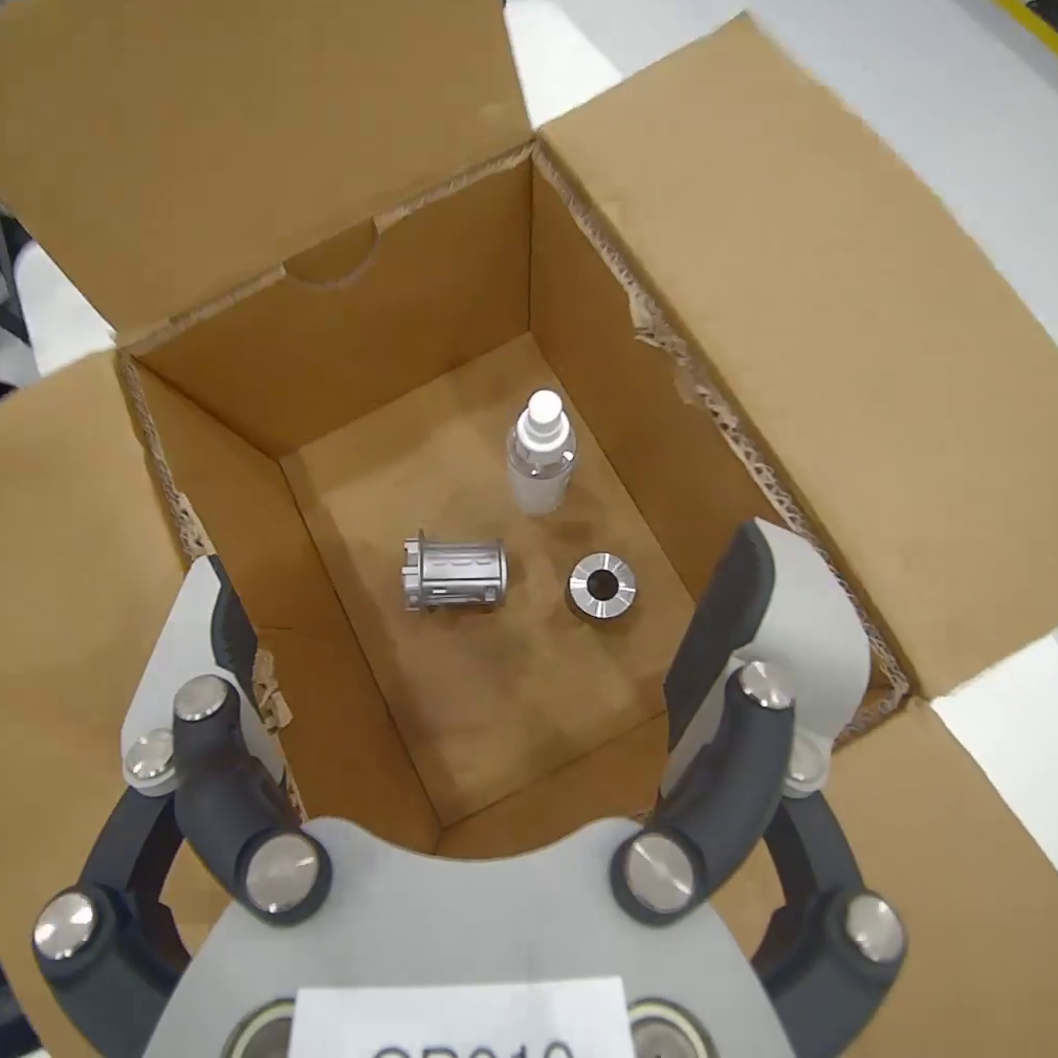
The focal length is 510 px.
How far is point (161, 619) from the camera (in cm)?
20.2
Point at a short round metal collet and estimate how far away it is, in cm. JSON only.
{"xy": [601, 585], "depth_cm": 31.3}
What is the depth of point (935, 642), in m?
0.181
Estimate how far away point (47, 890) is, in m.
0.175
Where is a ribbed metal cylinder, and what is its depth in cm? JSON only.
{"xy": [457, 574], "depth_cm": 31.0}
